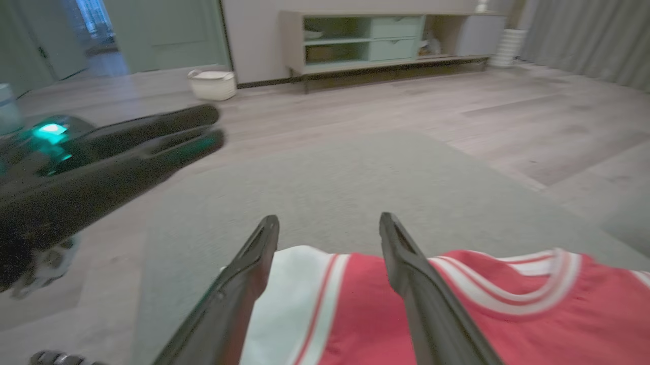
How far is the point at [588, 147] from me, looking through this camera in feet? Roughly is fine.
The point at [588, 147] lies at roughly 4 feet from the camera.
Length of the straight line joining the point at [133, 24] and the point at [582, 291] in feet? Roughly is fine.
The real-world distance between the point at [133, 24] and the point at [582, 291] is approximately 11 feet.
Depth check: is the point at [474, 68] in front of the point at [336, 124] from the camera's point of view? Yes or no?
No.
what's the real distance the point at [474, 68] to the point at [588, 147]
Report lengths in feet. Roughly is fine.
The Euclidean distance from the point at [474, 68] to the point at [588, 147] measures 6 feet.
Tell me the distance from the viewpoint to the point at [129, 40]. Report lengths in feet. Roughly is fine.
Measured from the camera, the point at [129, 40] is 8 feet away.
